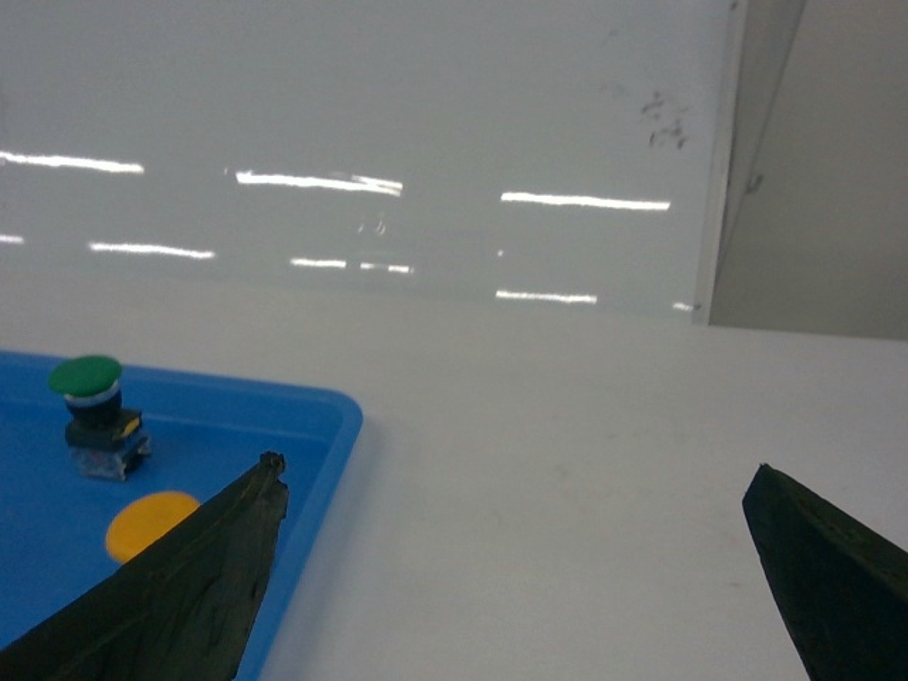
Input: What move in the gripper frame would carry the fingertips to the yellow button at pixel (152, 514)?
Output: 15.5 centimetres left / 12.7 centimetres down / 11.3 centimetres forward.
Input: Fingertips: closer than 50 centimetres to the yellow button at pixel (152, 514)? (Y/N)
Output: Y.
